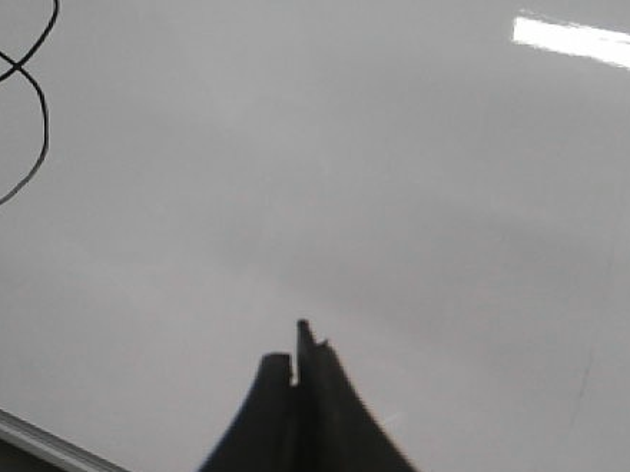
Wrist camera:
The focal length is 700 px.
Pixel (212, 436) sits 39.9 centimetres from the camera.
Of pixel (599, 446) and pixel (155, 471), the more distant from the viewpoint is pixel (155, 471).
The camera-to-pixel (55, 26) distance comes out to 37.4 centimetres.
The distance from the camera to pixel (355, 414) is 9.1 centimetres.
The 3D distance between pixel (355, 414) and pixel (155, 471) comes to 36.0 centimetres.
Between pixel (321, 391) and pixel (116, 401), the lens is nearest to pixel (321, 391).
